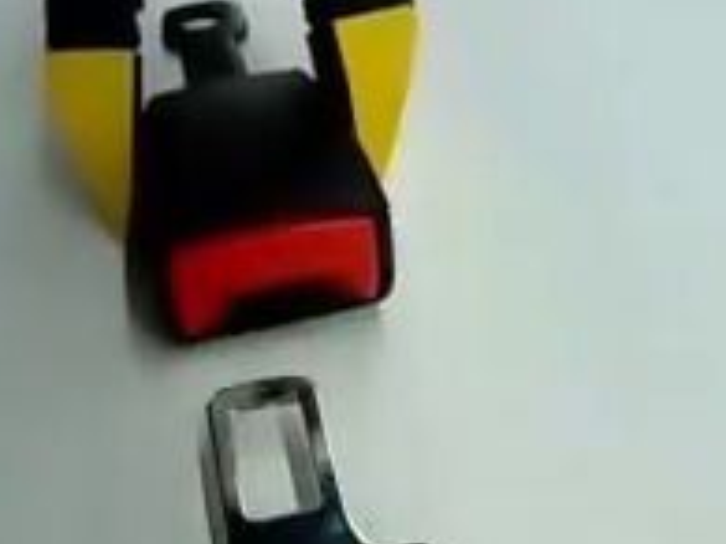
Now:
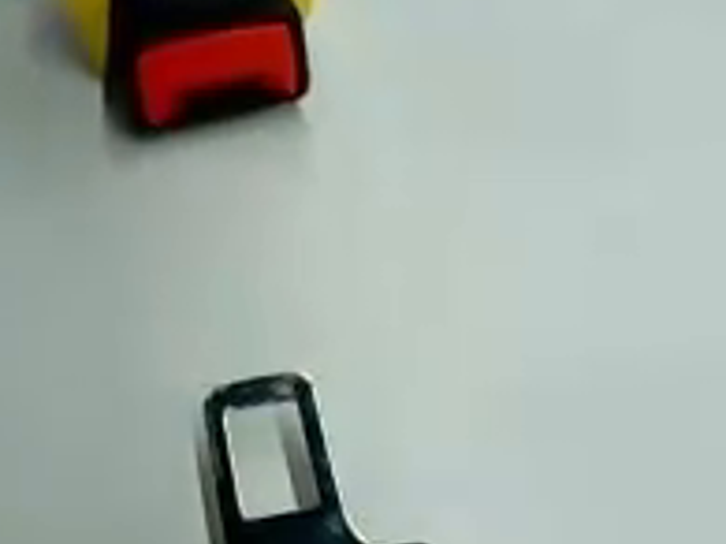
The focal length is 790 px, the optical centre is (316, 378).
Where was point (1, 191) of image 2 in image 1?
out of view
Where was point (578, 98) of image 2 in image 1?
[696, 290]
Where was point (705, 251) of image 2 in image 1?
out of view
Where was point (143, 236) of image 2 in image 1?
[177, 495]
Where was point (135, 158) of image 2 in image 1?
[168, 367]
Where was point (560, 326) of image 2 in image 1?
out of view
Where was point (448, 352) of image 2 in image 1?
out of view
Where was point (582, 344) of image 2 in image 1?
out of view
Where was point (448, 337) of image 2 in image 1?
out of view
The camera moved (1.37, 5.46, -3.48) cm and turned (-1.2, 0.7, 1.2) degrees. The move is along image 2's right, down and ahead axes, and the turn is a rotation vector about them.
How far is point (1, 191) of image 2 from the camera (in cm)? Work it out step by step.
In image 1: out of view, so can't triangulate
Depth by eye ≈ 19.9 cm
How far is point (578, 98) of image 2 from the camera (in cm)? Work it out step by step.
In image 1: (696, 290)
Lens distortion: too large to triangulate
Depth by eye ≈ 21.2 cm
